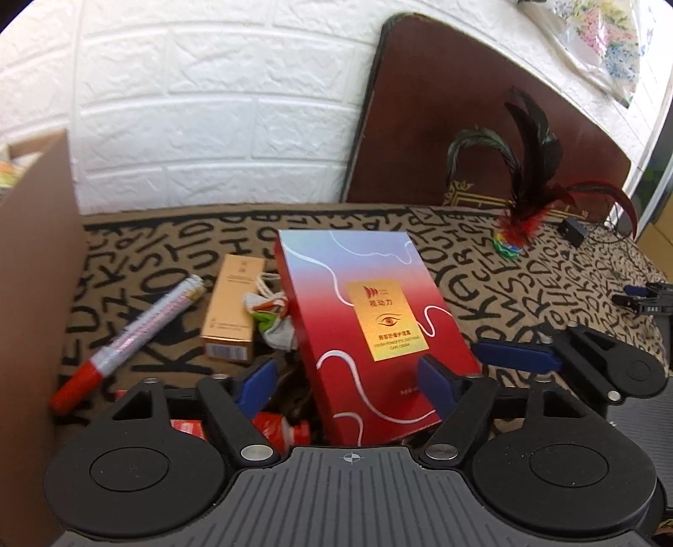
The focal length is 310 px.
Would you say point (397, 98) is behind point (325, 41), depth-wise, from the camera's view? (yes/no)
yes

Depth order question: does point (339, 187) come after point (250, 118) going away from the camera? (yes/no)
yes

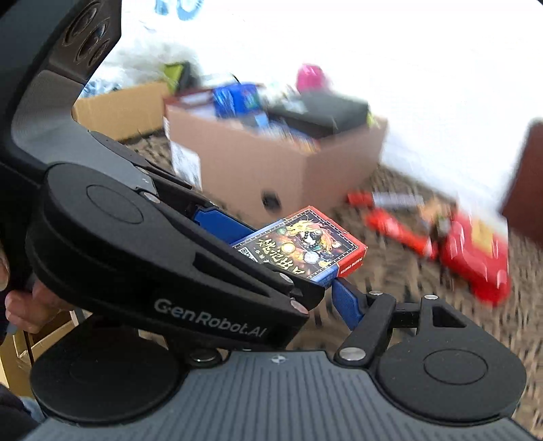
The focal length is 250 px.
Would you say point (444, 115) is behind point (421, 155), depth-wise, from the camera's view? (yes/no)
no

Depth order question: does point (216, 91) come after point (419, 189) going away from the camera? (yes/no)
no

